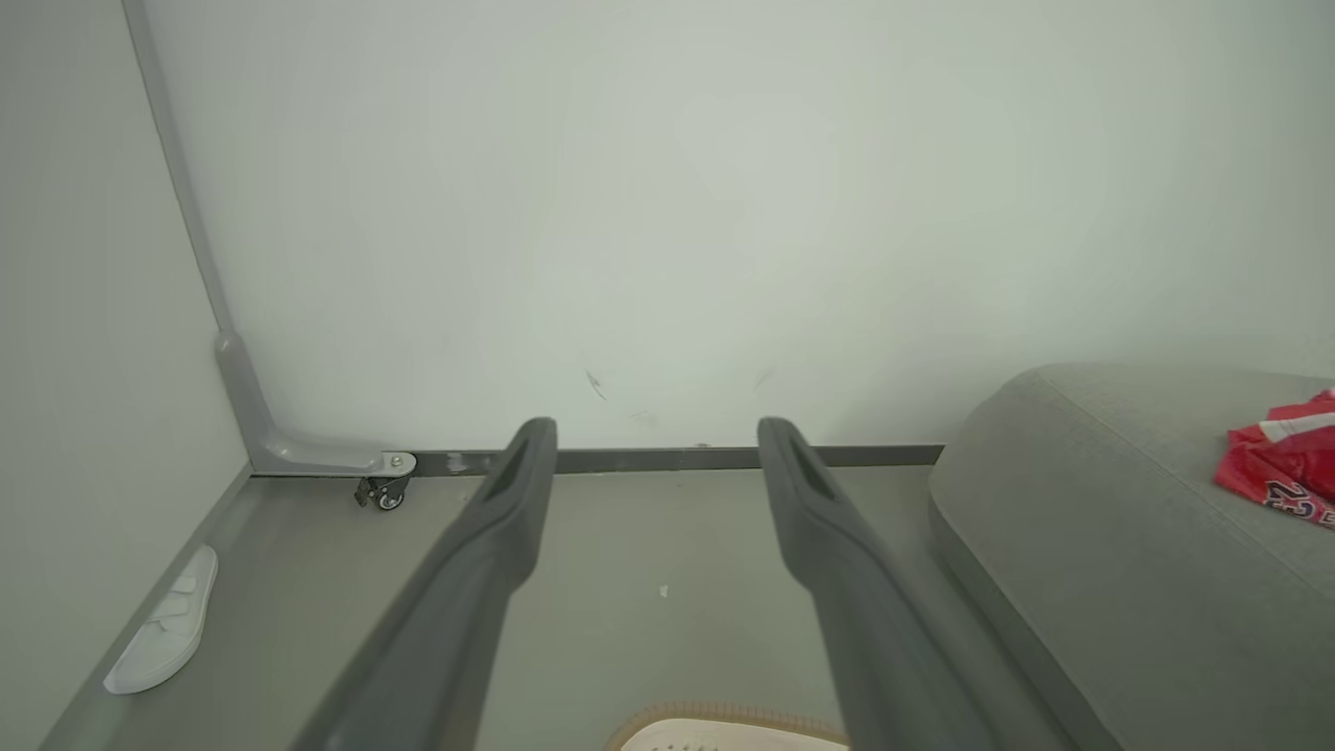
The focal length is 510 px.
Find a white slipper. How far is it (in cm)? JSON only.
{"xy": [164, 645], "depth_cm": 49.1}
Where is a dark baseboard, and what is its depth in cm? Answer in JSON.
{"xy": [577, 460], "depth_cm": 82.4}
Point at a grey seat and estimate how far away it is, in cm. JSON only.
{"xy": [1151, 585], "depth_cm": 43.4}
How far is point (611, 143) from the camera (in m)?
0.59
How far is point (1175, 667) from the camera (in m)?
0.40
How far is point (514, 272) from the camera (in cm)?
65.0
